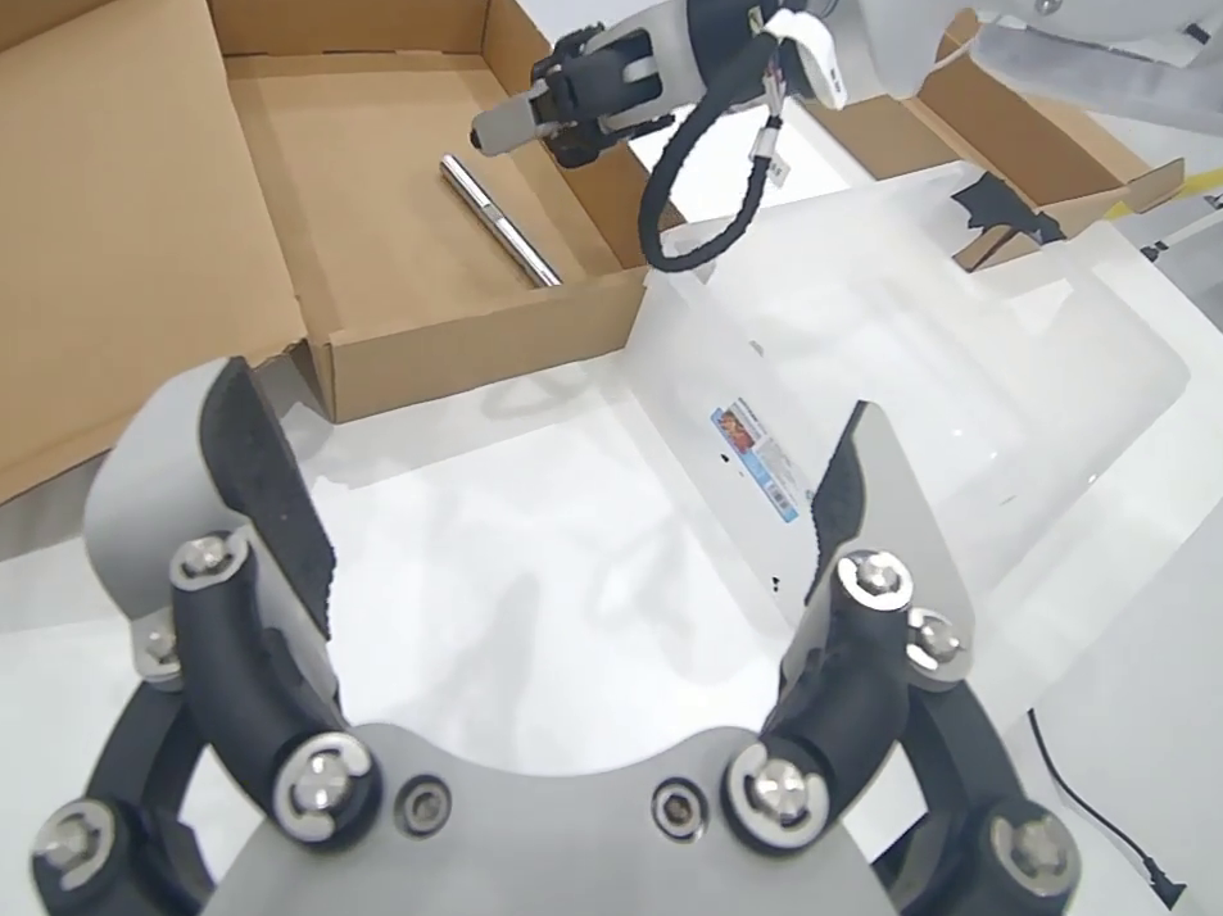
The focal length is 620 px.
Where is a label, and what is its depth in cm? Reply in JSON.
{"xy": [735, 421], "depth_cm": 27.7}
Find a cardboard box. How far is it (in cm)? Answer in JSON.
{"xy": [126, 167], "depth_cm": 29.5}
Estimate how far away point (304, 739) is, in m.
0.068
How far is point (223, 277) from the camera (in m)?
0.259
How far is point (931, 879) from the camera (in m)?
0.066
